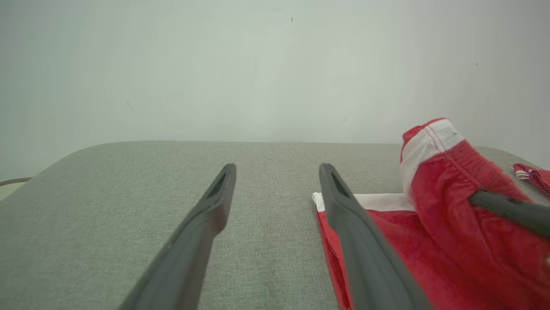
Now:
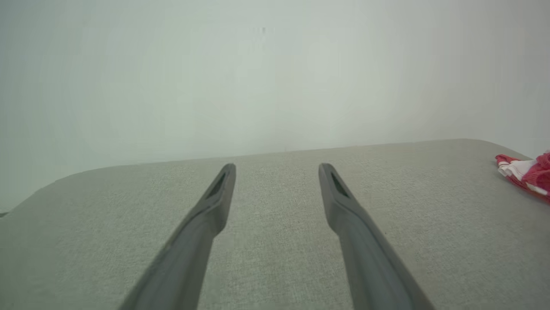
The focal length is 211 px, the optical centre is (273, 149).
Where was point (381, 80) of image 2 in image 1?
[404, 79]
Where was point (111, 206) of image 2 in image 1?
[137, 175]
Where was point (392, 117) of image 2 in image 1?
[411, 118]
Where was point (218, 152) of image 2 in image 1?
[235, 137]
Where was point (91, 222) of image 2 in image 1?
[119, 188]
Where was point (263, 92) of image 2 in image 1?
[285, 81]
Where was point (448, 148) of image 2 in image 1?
hidden
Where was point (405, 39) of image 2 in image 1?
[433, 39]
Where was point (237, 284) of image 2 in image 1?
[259, 254]
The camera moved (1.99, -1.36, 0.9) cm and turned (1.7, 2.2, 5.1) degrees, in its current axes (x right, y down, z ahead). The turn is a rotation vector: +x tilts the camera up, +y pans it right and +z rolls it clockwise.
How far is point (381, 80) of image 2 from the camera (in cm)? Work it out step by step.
Same point in image 1: (404, 79)
Lens distortion: small
Without the rotation = (404, 79) rotated by (-1.7, -2.2, -5.1) degrees = (386, 77)
Disparity in x = 386 - 381 = 5 px, too small to triangulate
Depth by eye ≈ 55.5 cm
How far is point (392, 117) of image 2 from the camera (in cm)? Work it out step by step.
Same point in image 1: (411, 118)
Lens distortion: small
Without the rotation = (411, 118) rotated by (-1.7, -2.2, -5.1) degrees = (396, 114)
Disparity in x = 396 - 392 = 4 px, too small to triangulate
Depth by eye ≈ 60.7 cm
